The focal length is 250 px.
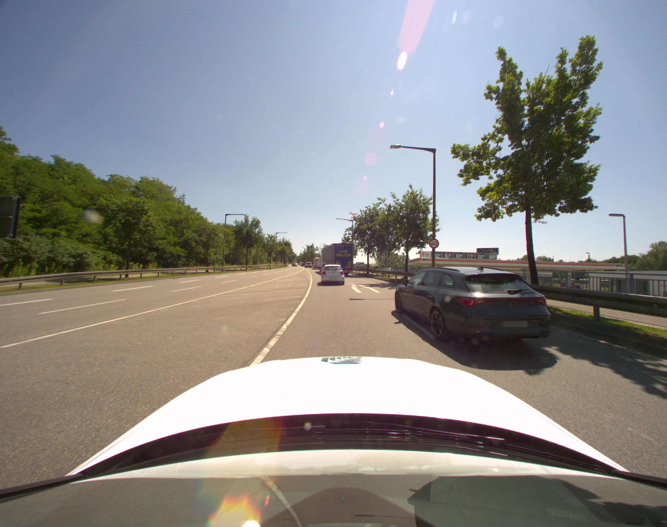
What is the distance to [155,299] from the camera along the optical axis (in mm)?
10855

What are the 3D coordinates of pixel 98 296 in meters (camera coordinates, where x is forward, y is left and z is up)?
(11.71, 11.26, -1.61)

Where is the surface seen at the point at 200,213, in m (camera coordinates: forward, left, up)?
(38.26, 21.16, 7.39)

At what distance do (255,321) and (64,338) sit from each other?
12.2 feet

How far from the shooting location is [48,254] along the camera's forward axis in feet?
63.4

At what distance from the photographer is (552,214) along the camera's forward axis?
856cm

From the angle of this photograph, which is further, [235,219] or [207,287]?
[235,219]

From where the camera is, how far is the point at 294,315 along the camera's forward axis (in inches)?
288

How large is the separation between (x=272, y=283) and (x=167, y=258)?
25.2 m

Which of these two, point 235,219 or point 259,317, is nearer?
point 259,317

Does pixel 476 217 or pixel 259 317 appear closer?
pixel 259 317

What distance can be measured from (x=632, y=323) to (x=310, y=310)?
8.11 m

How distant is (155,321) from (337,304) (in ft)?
17.9

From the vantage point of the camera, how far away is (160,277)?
22.7 m

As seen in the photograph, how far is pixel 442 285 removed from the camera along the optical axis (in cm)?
506

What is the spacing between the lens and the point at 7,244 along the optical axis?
1742 centimetres

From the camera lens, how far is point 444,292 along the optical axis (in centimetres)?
488

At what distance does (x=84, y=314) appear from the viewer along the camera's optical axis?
298 inches

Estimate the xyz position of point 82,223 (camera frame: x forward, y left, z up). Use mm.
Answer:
(24197, 24804, 3710)

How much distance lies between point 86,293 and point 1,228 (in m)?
5.16

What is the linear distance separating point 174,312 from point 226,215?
31.4 meters

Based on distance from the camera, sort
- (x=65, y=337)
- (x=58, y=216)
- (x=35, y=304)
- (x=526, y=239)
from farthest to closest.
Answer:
(x=58, y=216) → (x=35, y=304) → (x=526, y=239) → (x=65, y=337)

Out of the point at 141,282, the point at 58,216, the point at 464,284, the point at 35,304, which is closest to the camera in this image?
the point at 464,284
